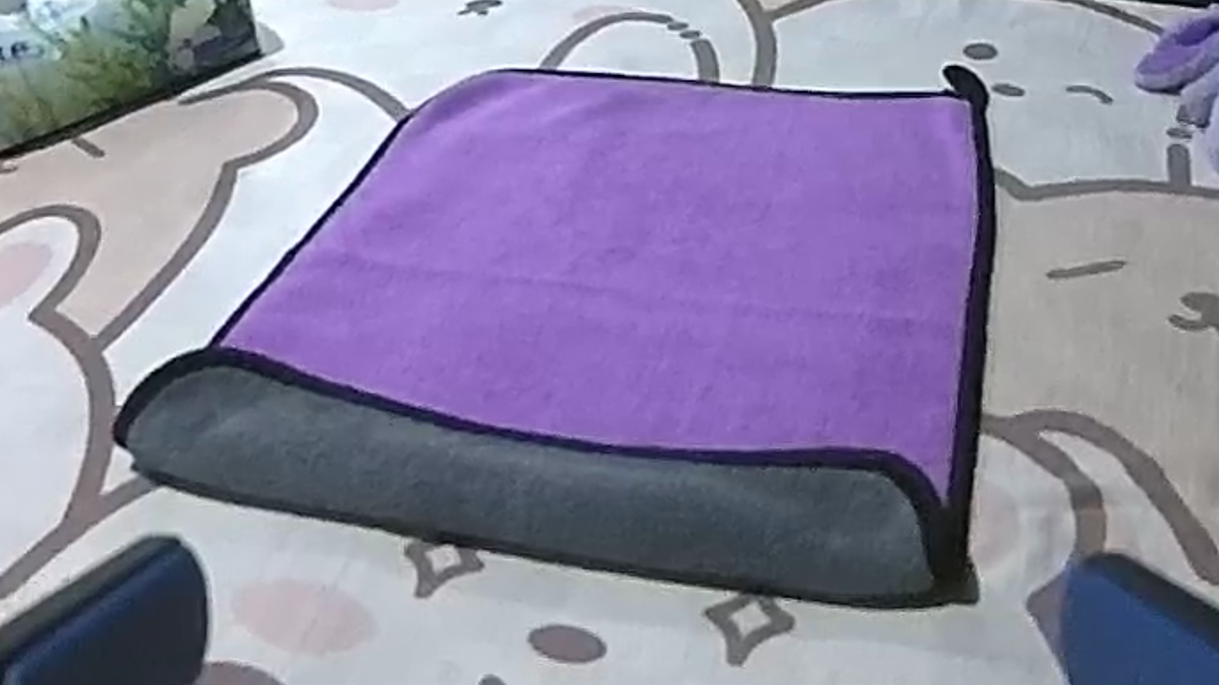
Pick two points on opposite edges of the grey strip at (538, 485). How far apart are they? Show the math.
Real span: about 4.0 cm
Edges: (527, 556), (545, 443)
Span in the image = sqrt((545 - 527)^2 + (556 - 443)^2) = 114 px
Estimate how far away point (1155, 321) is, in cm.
52.1
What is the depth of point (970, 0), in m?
0.80
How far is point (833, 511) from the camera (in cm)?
42.2
